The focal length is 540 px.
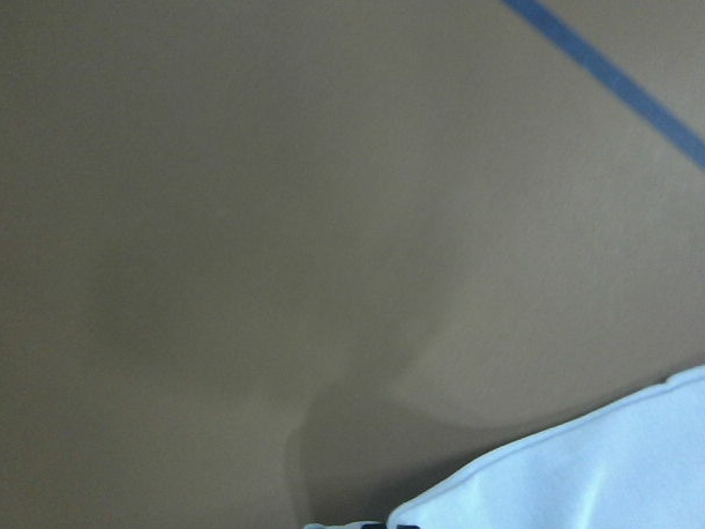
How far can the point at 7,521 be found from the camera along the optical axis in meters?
0.168

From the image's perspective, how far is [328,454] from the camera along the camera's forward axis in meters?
0.185

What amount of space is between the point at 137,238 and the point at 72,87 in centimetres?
5.9

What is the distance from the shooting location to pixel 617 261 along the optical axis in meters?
0.216

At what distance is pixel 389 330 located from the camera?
7.67 inches

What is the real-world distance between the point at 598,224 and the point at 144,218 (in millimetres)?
174

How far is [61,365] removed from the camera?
175 millimetres

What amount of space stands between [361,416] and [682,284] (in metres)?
0.143

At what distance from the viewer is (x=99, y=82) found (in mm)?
191

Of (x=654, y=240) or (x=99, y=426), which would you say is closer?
(x=99, y=426)

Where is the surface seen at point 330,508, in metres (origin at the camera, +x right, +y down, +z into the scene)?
(-0.007, 0.083, 0.182)

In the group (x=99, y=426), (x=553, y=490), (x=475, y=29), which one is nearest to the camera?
(x=99, y=426)

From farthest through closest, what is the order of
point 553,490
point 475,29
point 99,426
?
point 475,29 → point 553,490 → point 99,426

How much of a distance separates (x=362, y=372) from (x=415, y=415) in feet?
0.081

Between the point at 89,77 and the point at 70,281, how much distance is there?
73 millimetres

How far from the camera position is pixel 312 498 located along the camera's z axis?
18.2 centimetres

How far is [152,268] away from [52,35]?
0.091 m

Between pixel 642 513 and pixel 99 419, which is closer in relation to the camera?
pixel 99 419

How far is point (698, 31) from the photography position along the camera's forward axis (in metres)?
0.240

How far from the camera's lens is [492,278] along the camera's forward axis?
8.05 inches

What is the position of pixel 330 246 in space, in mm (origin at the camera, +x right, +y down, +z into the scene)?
(-8, -7, 196)

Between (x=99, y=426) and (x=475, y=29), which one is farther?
(x=475, y=29)

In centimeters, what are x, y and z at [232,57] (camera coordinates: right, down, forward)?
(-4.5, -7.7, 20.1)
